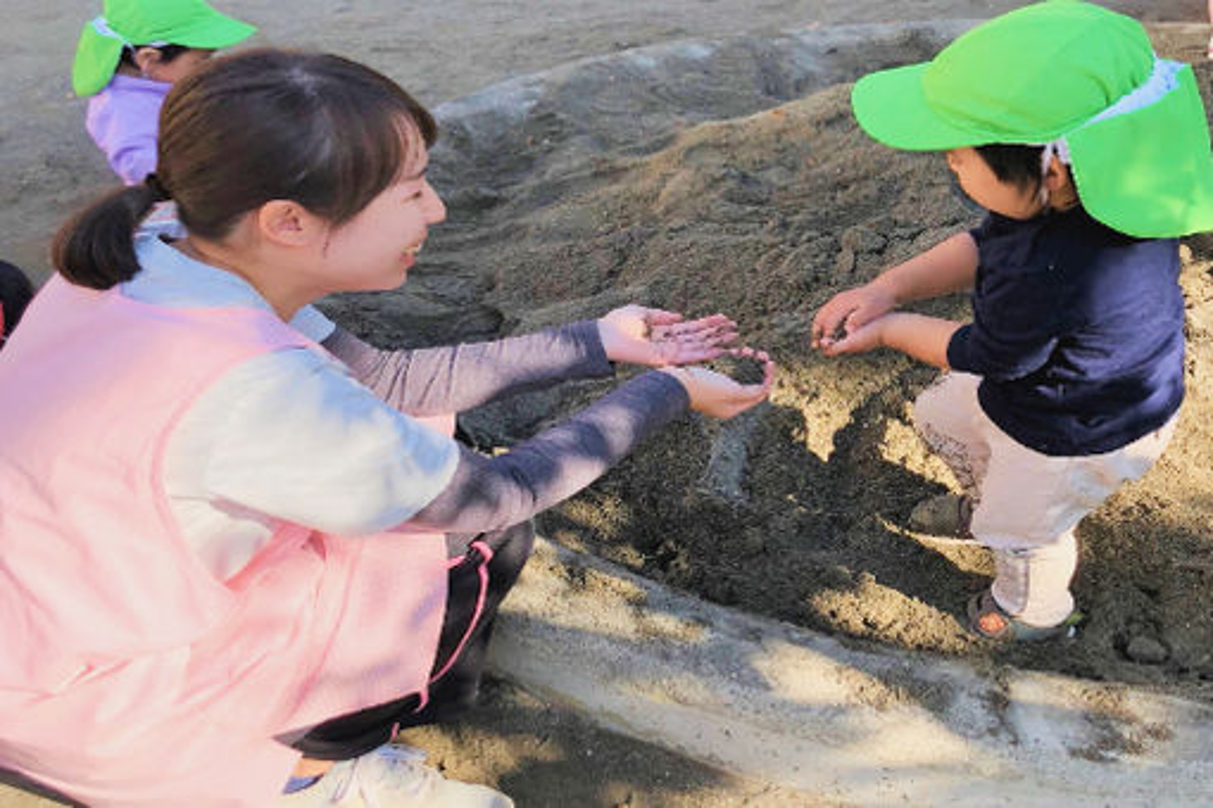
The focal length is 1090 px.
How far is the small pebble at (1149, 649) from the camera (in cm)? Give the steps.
Edges: (1124, 645), (1168, 656)
Real size ≈ 7.5 cm
Size in pixels = √((1168 − 1124)² + (656 − 645)²) = 45 px
Distance = focal length × real size / size in pixels = 1090 × 7.5 / 45 = 181.7 cm
